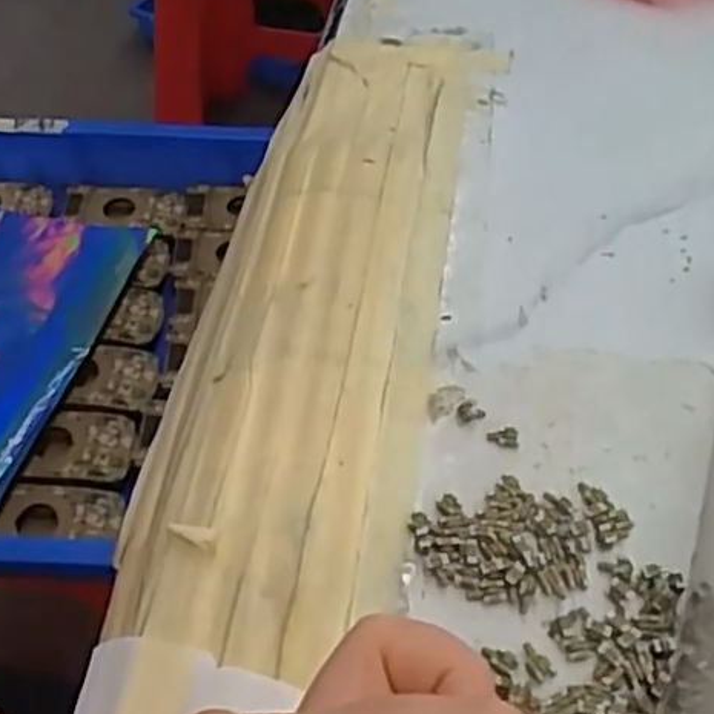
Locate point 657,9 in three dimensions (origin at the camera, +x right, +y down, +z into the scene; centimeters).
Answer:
(13.2, -15.5, 40.6)

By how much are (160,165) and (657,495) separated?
1.805ft

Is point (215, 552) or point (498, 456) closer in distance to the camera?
point (215, 552)

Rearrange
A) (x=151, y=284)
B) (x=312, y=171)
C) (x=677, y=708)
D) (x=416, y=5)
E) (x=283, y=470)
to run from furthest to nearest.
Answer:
(x=151, y=284) > (x=416, y=5) > (x=312, y=171) > (x=283, y=470) > (x=677, y=708)

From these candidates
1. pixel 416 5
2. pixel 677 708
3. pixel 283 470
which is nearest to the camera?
pixel 677 708

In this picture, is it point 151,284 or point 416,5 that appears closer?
point 416,5

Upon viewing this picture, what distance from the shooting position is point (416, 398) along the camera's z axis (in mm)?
272

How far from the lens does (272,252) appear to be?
0.301 m

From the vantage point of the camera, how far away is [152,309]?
2.115 feet

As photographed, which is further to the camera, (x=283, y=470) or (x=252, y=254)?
(x=252, y=254)

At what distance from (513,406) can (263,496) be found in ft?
0.266

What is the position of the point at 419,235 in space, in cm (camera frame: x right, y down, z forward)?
(2.1, -4.2, 31.1)

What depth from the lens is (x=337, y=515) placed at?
0.785 feet

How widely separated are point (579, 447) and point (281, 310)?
0.317 feet

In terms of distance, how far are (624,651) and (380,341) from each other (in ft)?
0.349

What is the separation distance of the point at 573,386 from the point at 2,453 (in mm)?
411

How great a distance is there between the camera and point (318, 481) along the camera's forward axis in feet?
0.798

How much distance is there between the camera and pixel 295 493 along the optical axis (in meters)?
0.241

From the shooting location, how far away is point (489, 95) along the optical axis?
1.196 feet

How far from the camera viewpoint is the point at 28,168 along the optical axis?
0.713 m

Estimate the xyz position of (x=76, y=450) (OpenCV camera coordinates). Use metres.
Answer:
(-0.181, 0.059, 0.569)

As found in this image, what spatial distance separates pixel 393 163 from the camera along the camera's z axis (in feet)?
1.084

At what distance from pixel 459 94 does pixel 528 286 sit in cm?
10.6
